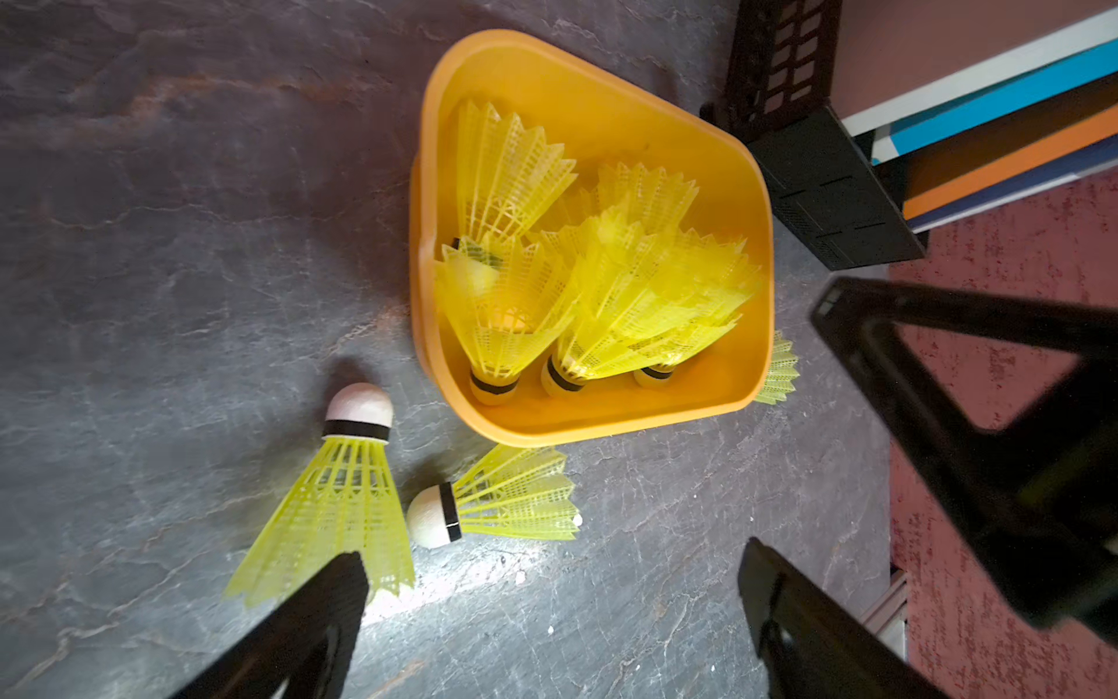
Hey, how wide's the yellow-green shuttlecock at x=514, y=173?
5.5 centimeters

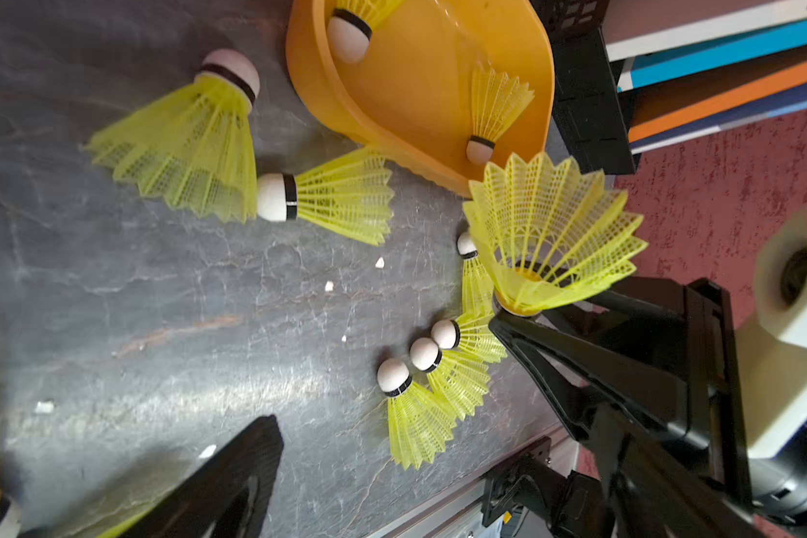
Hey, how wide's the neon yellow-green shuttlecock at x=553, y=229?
6.0 centimeters

